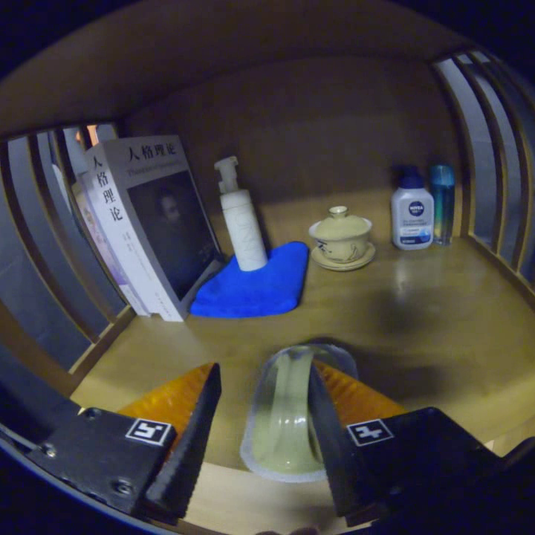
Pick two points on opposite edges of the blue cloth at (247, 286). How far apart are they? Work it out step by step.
True span ≈ 13.8 cm
Endpoints: (195, 299), (304, 273)
Span in pixels = √((304 − 195)² + (299 − 273)²) = 112 px
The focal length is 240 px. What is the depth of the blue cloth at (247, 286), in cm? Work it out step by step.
Distance from the camera = focal length × true span / span in pixels = 240 × 13.8 / 112 = 29.6 cm
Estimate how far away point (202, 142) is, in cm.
30.0
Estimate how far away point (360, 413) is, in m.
0.079
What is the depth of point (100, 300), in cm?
26.7
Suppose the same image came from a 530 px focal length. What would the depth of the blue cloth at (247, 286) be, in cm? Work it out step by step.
Distance from the camera = focal length × true span / span in pixels = 530 × 13.8 / 112 = 65.3 cm
